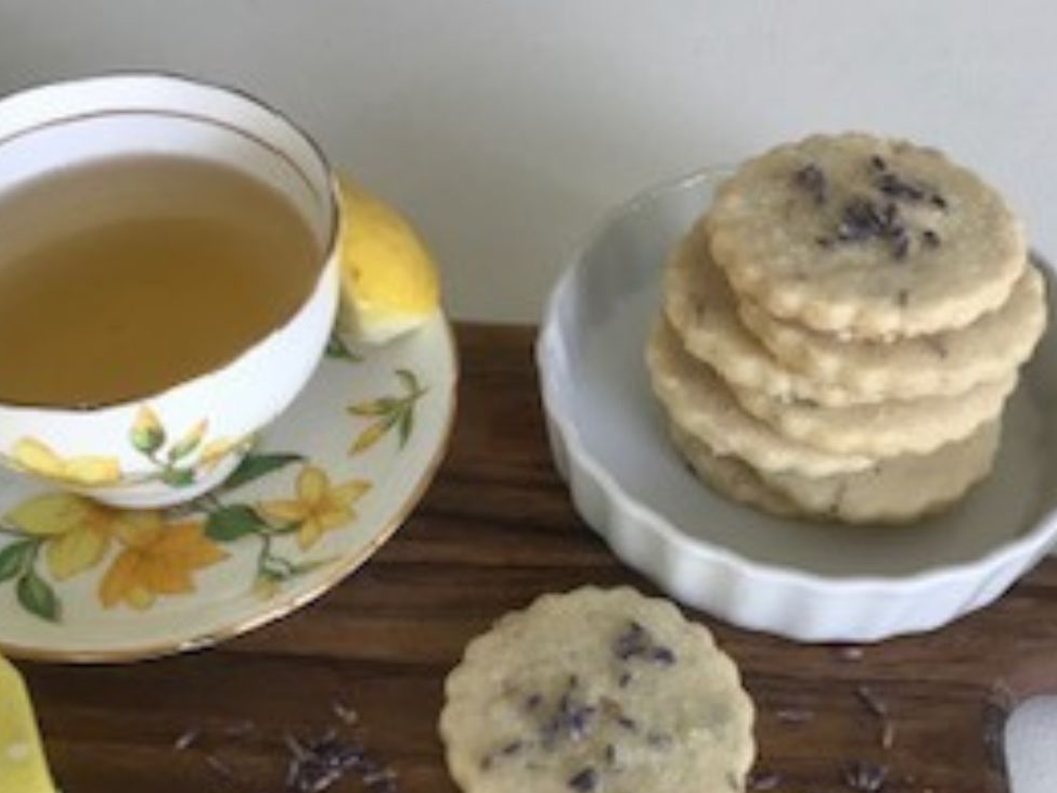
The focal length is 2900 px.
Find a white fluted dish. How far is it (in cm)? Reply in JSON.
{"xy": [787, 549], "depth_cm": 58.8}
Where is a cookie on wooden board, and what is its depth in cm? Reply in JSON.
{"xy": [597, 730], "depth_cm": 54.8}
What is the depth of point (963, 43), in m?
0.70
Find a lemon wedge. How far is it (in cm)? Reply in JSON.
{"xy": [382, 269], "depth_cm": 59.1}
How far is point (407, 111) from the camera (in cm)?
69.0
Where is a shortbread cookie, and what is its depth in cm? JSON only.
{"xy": [864, 237], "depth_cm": 55.8}
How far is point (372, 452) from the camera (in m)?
0.59
